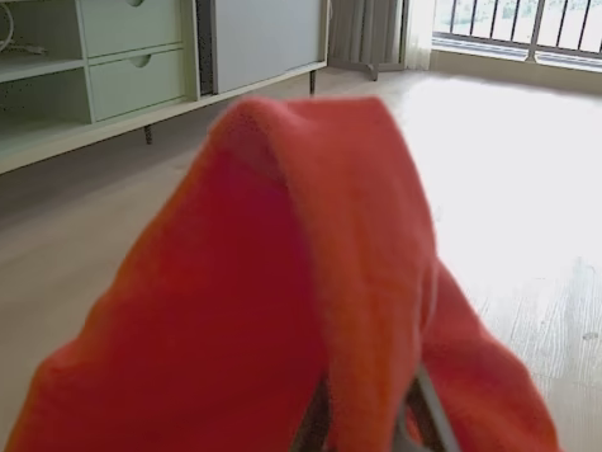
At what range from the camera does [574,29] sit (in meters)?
3.60

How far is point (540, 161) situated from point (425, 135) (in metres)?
0.46

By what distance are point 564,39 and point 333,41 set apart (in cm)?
138.3

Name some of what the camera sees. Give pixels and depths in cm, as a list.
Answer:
- TV cabinet (39,65): 148.7 cm

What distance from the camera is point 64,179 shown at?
72.03 inches

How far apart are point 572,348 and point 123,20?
1.33m

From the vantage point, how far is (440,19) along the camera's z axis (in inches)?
150.66

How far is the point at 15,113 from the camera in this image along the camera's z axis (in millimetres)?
1704

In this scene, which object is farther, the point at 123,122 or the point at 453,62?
the point at 453,62

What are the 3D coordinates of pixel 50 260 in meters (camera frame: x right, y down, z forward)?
(-0.526, 0.076, 1.381)

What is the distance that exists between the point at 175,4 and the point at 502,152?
120.5 centimetres

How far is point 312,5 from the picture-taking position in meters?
2.56

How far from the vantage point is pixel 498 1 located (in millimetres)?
3686

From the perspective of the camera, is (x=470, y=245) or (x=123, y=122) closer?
(x=470, y=245)

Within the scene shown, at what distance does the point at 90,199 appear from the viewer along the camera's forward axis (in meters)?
1.70

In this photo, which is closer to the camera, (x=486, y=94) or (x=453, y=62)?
(x=486, y=94)

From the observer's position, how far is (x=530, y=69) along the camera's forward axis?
3.49m

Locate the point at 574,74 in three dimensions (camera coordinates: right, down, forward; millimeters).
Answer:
(1528, -848, 3397)
